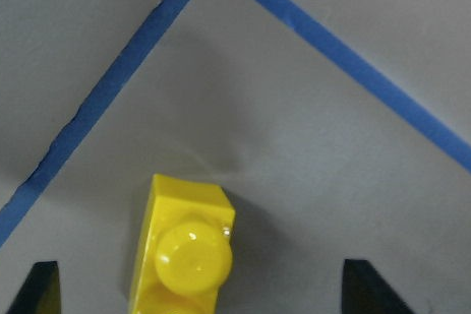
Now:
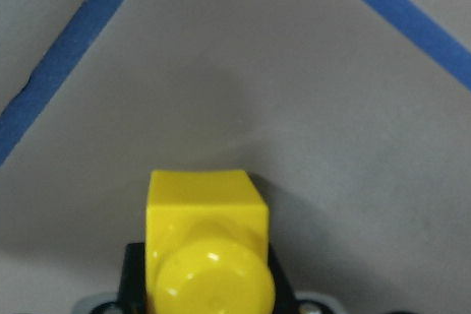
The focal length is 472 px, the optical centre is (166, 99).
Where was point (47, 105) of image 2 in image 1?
[89, 131]
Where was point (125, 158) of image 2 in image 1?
[147, 171]
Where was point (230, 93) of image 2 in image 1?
[225, 124]
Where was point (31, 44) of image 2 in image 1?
[78, 86]
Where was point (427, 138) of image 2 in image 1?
[375, 158]
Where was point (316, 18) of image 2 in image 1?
[290, 68]
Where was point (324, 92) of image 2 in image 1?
[295, 123]
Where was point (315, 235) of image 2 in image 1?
[290, 231]
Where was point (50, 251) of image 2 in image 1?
[89, 242]
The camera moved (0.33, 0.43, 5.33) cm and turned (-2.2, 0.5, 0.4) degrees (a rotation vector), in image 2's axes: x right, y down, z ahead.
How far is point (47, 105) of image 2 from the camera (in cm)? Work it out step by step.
In image 1: (89, 131)
Lens distortion: small
Without the rotation = (89, 131) rotated by (2.2, -0.5, -0.4) degrees = (85, 113)
Parallax in x = 85 - 47 = 38 px
Pixels from centre = 85 - 166 = -81 px
Depth = (focal length × move right - pixels from centre × move ahead) / parallax = (472 × 0.33 - (-81) × 5.33) / 38 = (155.76 - (-431.73)) / 38 = 587.49 / 38 = 15.5 cm
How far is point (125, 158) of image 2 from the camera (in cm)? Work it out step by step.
In image 1: (147, 171)
Lens distortion: small
Without the rotation = (147, 171) rotated by (2.2, -0.5, -0.4) degrees = (143, 153)
Parallax in x = 143 - 125 = 18 px
Pixels from centre = 143 - 166 = -23 px
Depth = (focal length × move right - pixels from centre × move ahead) / parallax = (472 × 0.33 - (-23) × 5.33) / 18 = (155.76 - (-122.59)) / 18 = 278.35 / 18 = 15.5 cm
